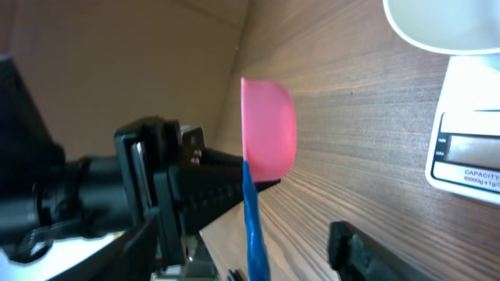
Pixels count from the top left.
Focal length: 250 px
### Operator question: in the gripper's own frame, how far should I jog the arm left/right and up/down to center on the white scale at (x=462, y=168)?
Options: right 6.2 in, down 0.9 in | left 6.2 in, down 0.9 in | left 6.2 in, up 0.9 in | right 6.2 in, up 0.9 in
right 6.2 in, down 0.9 in

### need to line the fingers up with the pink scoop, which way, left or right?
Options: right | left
right

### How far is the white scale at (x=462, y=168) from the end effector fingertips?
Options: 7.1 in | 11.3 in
7.1 in

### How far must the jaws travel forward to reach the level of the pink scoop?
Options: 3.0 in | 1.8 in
3.0 in

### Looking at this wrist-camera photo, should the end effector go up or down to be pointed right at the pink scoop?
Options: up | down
up

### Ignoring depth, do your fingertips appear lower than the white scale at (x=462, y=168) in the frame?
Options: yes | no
yes

